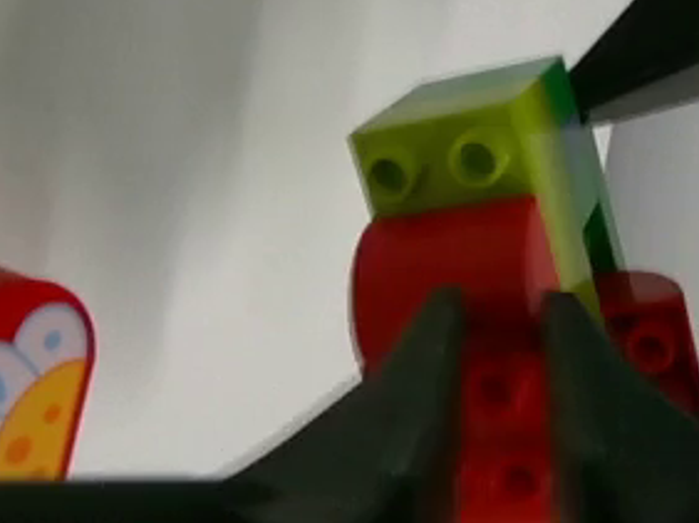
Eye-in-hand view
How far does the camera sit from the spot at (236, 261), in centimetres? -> 28.3
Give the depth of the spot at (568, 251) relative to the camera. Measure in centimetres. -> 17.1
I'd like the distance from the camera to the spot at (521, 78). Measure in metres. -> 0.170
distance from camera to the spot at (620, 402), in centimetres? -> 9.5
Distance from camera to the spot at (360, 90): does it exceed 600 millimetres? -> nope
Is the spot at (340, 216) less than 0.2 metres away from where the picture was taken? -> nope
